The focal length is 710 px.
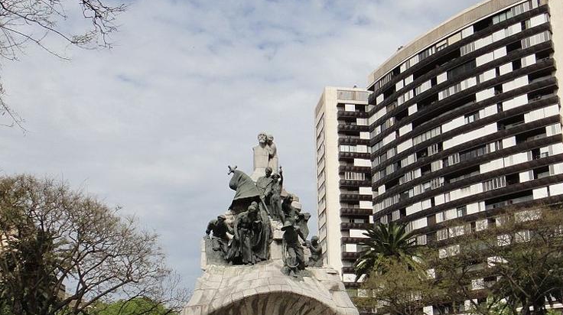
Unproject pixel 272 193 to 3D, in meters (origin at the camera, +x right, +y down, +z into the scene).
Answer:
(-0.32, 1.35, 26.60)

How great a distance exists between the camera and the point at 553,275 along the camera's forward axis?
137ft

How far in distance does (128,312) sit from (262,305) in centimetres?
4317

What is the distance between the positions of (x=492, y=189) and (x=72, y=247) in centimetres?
4837

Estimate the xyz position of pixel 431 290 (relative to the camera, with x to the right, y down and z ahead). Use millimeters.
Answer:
(9091, 8068, 43117)

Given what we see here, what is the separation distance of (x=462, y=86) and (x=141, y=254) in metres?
50.8

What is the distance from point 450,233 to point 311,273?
3711 centimetres

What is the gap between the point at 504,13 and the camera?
75785mm

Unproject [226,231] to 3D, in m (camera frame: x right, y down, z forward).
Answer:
(-1.99, 2.69, 26.13)

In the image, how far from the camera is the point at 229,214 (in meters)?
26.8

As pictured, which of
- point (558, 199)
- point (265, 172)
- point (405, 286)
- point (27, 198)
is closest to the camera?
point (265, 172)

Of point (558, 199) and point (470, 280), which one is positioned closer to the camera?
point (470, 280)

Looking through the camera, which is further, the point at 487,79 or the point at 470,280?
the point at 487,79

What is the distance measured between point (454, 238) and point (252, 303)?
87.0ft

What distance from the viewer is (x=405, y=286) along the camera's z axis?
139ft

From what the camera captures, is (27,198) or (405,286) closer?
(27,198)

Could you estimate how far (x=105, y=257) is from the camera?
36.2 meters

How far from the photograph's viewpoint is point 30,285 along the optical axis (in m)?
35.3

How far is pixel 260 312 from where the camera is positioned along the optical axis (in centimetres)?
2330

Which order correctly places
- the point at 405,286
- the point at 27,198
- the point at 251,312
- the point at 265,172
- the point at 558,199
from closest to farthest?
1. the point at 251,312
2. the point at 265,172
3. the point at 27,198
4. the point at 405,286
5. the point at 558,199

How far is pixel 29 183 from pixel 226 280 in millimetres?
14993

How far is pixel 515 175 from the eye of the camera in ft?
234

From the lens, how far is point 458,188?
75.8 m
